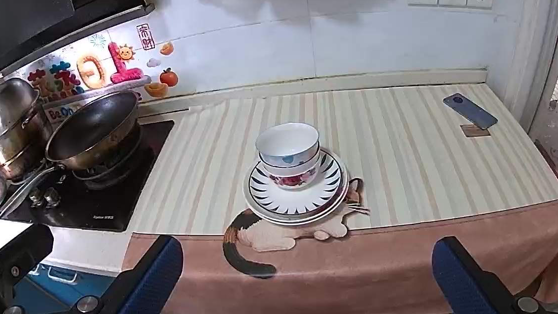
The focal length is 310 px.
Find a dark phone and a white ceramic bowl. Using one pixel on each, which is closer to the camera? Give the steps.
Dark phone: pixel (473, 112), depth ≈ 76.1 cm
White ceramic bowl: pixel (284, 146), depth ≈ 55.9 cm
Depths: 55.9 < 76.1
Closer: white ceramic bowl
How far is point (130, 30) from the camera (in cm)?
73.9
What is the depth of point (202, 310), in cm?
57.3
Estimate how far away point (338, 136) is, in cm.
74.6
